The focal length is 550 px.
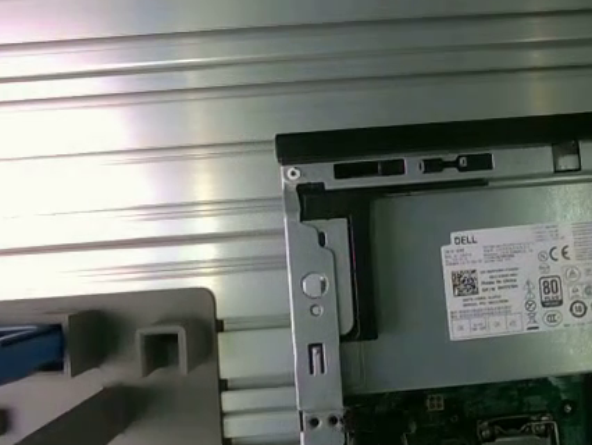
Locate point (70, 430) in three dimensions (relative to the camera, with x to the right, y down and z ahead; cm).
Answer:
(-11.7, 10.8, 29.0)

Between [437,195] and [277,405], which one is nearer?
[437,195]

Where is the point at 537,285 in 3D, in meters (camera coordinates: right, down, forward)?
(0.096, 0.025, 0.212)

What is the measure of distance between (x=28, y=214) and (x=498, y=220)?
12.36 inches

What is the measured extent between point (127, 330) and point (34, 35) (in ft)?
0.70

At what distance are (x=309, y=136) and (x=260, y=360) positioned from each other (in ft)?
0.69

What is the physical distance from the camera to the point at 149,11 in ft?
1.28

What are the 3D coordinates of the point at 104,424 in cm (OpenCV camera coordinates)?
(-11.5, 12.3, 33.8)

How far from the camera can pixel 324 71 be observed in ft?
1.25

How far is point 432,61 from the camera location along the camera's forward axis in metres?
0.38

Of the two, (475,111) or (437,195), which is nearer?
(437,195)

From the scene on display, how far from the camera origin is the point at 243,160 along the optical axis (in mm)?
380

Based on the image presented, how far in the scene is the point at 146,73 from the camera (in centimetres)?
38.7

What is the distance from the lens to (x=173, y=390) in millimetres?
370

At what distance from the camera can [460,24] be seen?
37.7 centimetres

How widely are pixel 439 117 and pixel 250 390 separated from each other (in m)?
0.23

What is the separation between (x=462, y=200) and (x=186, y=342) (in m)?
0.19

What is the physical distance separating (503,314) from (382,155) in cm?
7.9

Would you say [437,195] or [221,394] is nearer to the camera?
[437,195]

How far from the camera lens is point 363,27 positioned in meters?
0.38

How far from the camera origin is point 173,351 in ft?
1.18
